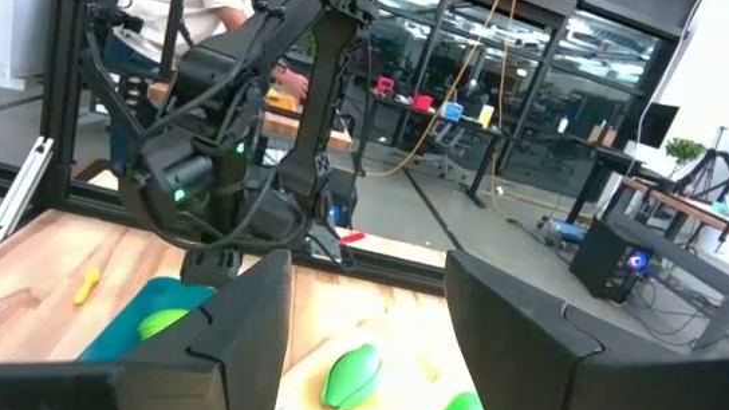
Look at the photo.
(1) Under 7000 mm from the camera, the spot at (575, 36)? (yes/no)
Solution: yes
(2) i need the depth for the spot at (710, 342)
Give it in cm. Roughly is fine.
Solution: 285
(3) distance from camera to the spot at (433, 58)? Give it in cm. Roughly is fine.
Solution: 441
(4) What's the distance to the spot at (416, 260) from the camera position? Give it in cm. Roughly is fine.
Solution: 83
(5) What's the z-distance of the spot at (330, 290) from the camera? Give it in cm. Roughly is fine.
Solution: 66
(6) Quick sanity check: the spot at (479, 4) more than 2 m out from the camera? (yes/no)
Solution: yes
